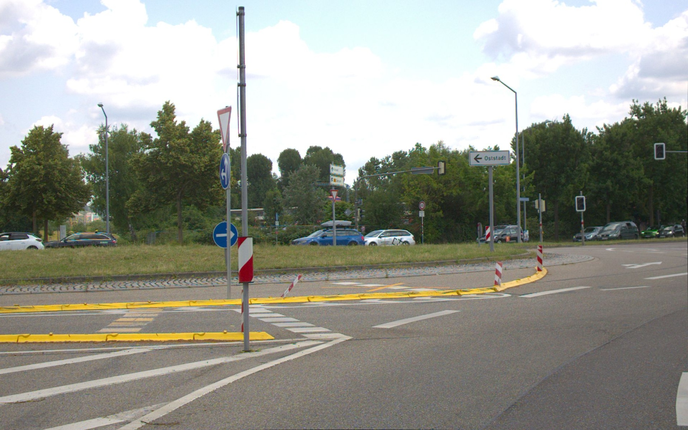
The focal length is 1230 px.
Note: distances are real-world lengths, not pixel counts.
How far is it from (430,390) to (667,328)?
6.62 metres

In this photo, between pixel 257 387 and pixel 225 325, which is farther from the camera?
pixel 225 325

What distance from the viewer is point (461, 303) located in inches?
789

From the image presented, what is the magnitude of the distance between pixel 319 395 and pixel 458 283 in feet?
47.9

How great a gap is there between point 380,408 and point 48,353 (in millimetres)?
4900

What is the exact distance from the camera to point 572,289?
76.2ft

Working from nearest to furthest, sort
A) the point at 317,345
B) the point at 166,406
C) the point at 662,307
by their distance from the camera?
1. the point at 166,406
2. the point at 317,345
3. the point at 662,307

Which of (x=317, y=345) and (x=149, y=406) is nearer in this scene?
(x=149, y=406)

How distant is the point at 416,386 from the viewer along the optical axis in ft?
36.0

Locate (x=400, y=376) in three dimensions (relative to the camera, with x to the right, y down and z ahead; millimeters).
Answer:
(552, 1555, 11569)

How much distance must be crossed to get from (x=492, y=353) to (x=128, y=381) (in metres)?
4.30

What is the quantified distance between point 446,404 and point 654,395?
1911mm

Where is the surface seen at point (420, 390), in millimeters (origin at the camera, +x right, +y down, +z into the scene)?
(687, 1563, 10729)

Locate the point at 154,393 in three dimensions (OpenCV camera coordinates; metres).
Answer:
(-1.60, 1.55, 10.47)

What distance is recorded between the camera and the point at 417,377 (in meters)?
11.7

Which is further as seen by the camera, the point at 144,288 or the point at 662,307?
the point at 144,288

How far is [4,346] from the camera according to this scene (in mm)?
13807

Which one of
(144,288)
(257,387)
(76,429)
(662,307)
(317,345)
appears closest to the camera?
(76,429)

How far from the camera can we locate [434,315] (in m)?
18.0

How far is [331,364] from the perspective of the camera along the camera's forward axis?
40.9ft

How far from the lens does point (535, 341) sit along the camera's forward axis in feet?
48.6

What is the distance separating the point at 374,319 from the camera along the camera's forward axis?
1728cm

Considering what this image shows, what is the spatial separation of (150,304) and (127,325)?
2.84 metres
